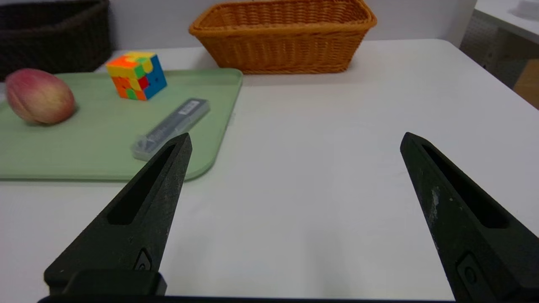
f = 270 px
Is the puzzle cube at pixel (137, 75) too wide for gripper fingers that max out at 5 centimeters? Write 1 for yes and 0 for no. 1
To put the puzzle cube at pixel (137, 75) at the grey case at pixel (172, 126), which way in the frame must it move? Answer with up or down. Down
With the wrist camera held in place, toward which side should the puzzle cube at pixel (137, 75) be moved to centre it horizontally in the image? Right
